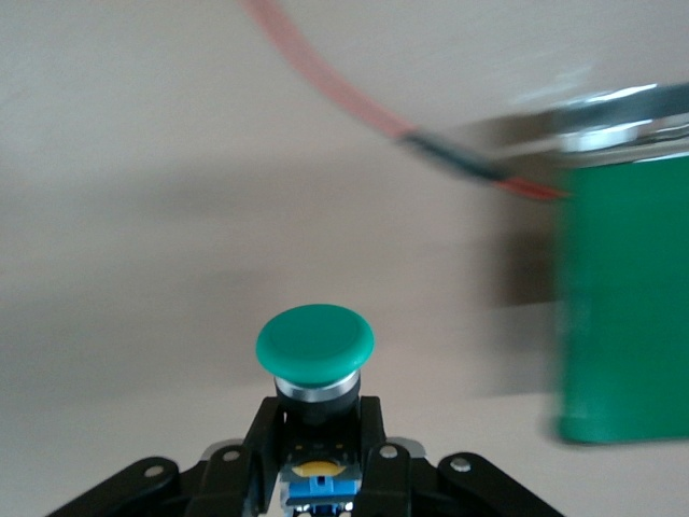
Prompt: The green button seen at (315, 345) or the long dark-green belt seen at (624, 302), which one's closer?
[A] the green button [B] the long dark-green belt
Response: A

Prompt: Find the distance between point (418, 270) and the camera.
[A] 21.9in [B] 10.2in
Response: B

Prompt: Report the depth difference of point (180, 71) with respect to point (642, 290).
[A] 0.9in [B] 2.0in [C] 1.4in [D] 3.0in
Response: C

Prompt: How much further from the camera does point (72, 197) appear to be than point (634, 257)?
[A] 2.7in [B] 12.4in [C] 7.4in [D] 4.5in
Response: A

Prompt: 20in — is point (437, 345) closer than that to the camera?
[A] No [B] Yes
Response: B

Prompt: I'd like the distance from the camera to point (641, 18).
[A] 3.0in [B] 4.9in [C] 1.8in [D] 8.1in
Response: D

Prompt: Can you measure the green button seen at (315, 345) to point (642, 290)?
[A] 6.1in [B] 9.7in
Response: A

